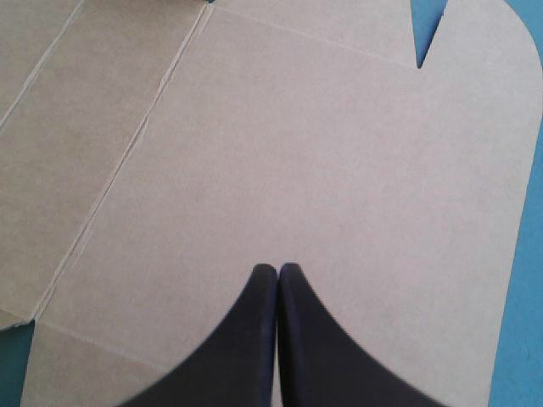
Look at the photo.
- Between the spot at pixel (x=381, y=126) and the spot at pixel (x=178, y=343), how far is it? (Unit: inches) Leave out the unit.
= 9
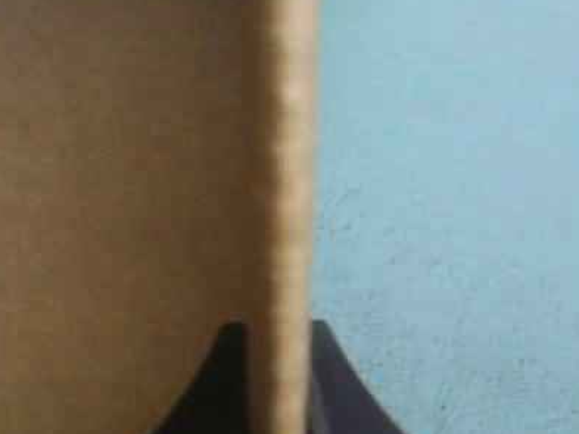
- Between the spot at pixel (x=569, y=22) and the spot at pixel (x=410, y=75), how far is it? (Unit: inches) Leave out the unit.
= 4
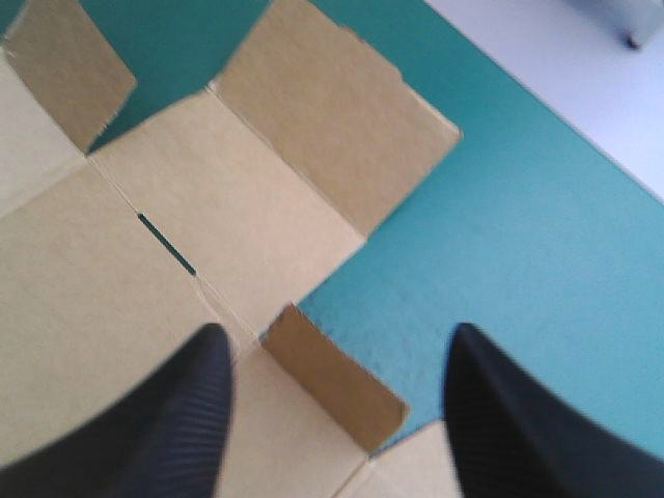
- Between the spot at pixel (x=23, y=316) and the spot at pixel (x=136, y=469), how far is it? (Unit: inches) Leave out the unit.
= 12
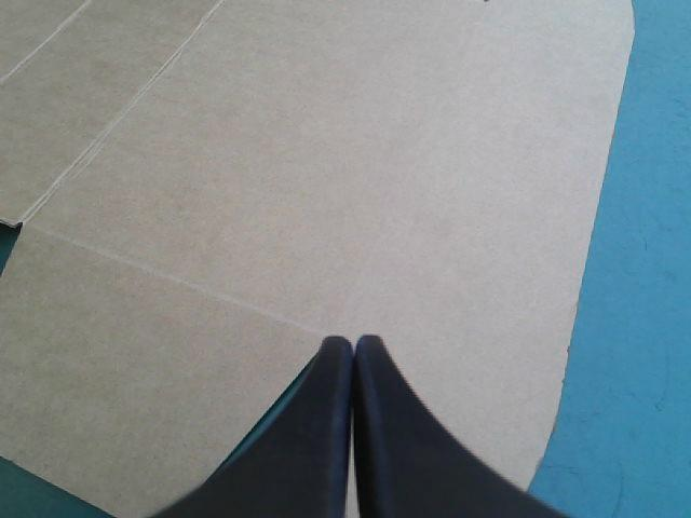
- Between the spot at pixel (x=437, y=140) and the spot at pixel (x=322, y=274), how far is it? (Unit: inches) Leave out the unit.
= 4
